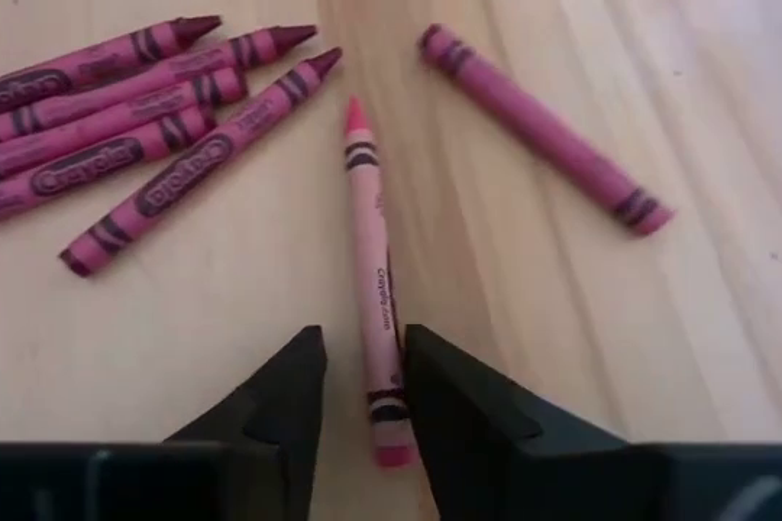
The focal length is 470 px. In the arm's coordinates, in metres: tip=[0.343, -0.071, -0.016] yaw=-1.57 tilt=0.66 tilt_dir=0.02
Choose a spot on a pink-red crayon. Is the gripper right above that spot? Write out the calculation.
Pink-red crayon: pixel (372, 275)
Where the gripper would land: (369, 343)
Error right in the picture ≈ 0.000 m
Error up in the picture ≈ 0.013 m
Picture right, in the arm's axes = (cos(yaw), sin(yaw)) = (cos(-1.57), sin(-1.57)) = (0.001, -1.000)
Picture up, in the arm's axes = (-sin(yaw), cos(yaw)) = (1.000, 0.001)
Move = error right * picture right + error up * picture up = 0.000 * (0.001, -1.000) + 0.013 * (1.000, 0.001) = (0.013, 0.000) m
Target = tip + move = (0.343, -0.071) + (0.013, 0.000) = (0.356, -0.071) m
Distance to move = sqrt(0.013^2 + 0.000^2) = 0.013 m
Lined up (within 0.02 m)? 0.013 < 0.02, so yes
